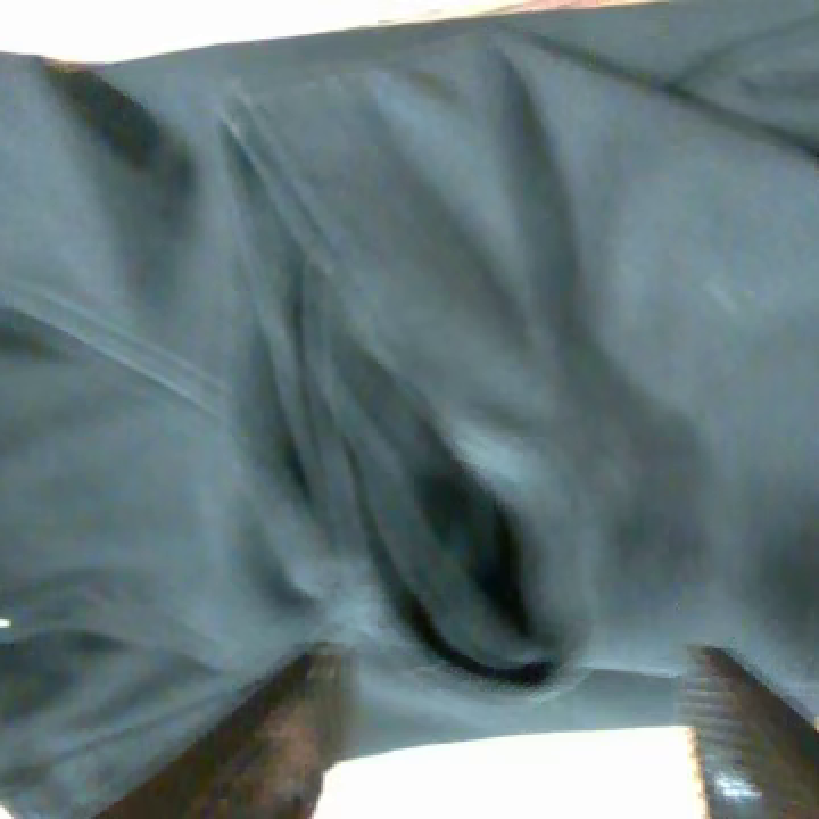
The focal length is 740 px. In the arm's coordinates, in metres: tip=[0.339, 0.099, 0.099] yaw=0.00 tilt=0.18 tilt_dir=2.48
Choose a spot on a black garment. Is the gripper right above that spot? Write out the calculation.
Black garment: at (515, 351)
Going straight down, the gripper lands at: (577, 407)
Offset right in the picture ~ -0.017 m
Offset up in the picture ~ 0.015 m
Picture right, in the arm's axes = (cos(yaw), sin(yaw)) = (cos(0.00), sin(0.00)) = (1.000, 0.000)
Picture up, in the arm's axes = (-sin(yaw), cos(yaw)) = (0.000, 1.000)
Move = offset right * picture right + offset up * picture up = -0.017 * (1.000, 0.000) + 0.015 * (0.000, 1.000) = (-0.017, 0.015) m
Goal = tip + move = (0.339, 0.099) + (-0.017, 0.015) = (0.322, 0.114) m
Length of the move = sqrt((-0.017)**2 + 0.015**2) = 0.023 m
Lined up (within 0.02 m)? 0.023 >= 0.02, so no
